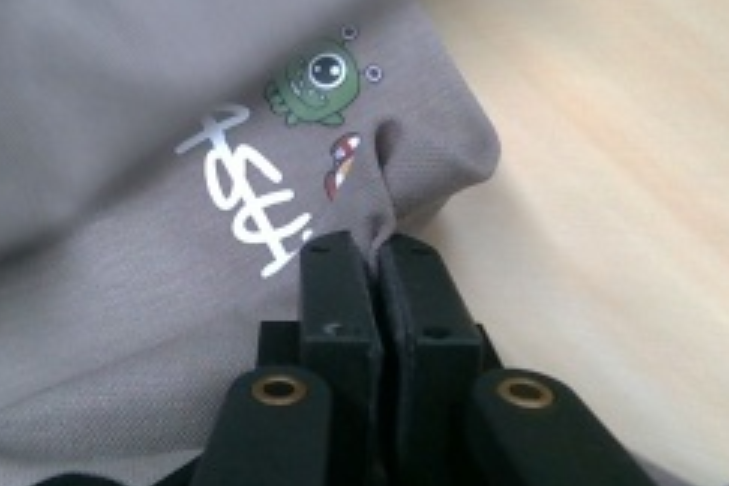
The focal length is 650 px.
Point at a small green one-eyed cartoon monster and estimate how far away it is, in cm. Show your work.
Pixel: (316, 85)
Edge pixels: (271, 84), (358, 84)
Apparent size = 358 - 271 = 87 px
Actual size ~ 1.5 cm
Distance = focal length * actual size / apparent size = 650 * 1.5 / 87 = 11.2 cm
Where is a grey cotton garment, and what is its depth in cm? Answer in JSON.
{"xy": [40, 94], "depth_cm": 10.3}
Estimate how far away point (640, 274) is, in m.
0.126
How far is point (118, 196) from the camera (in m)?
0.109
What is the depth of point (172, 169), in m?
0.109
